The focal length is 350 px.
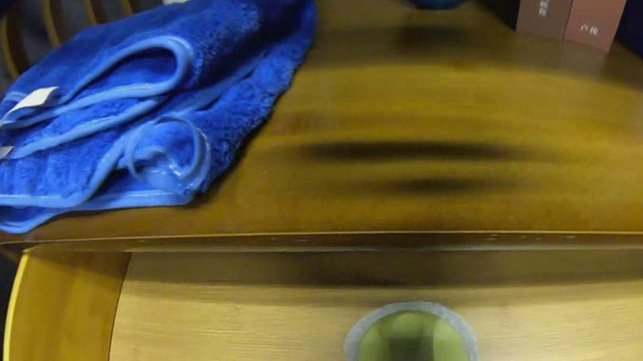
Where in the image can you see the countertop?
(469, 152)

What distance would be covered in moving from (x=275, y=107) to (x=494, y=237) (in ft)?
0.40

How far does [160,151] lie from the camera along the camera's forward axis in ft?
0.38

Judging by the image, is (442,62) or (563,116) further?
(442,62)

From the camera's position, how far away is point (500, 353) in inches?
5.95

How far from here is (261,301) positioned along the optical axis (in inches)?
8.29

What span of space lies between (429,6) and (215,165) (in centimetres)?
23.4

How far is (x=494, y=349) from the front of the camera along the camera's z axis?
0.15 metres

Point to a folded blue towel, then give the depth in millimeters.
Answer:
(152,108), 127 millimeters

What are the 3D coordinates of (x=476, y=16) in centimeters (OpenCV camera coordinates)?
(10.6, -16.0, 23.1)

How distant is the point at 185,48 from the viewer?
0.11 meters

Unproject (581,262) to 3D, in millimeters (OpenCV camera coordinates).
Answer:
(170, 54, 177)

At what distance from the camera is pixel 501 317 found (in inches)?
6.52

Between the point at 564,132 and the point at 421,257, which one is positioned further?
the point at 421,257

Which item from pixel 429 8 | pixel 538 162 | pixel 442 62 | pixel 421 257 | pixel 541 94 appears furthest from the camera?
pixel 429 8

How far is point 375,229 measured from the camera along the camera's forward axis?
10.2cm

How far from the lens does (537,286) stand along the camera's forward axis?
173mm

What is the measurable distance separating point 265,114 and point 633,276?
257 mm

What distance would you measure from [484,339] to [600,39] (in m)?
0.26
